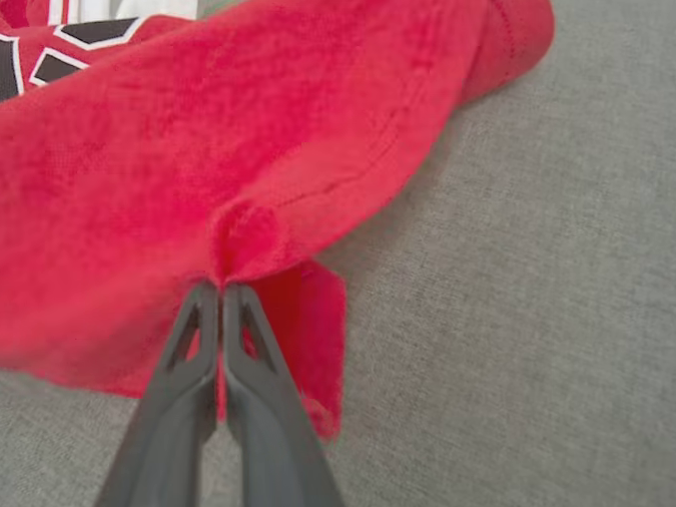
Query: So how far is the point at (503,188) from the point at (604,247)? Give it in meters. Roughly is fine.
Result: 0.03
Query: So how far is the point at (170,82) from the point at (95,180)? Give it in meters. Roughly is fine.
Result: 0.04
Query: So how far is the point at (107,8) from the point at (30,440)? Give it in meters. Roughly is fine.
Result: 0.18
Query: Are the camera and the point at (604,247) separated by more than 0.07 m? (Y/N)
Result: Y
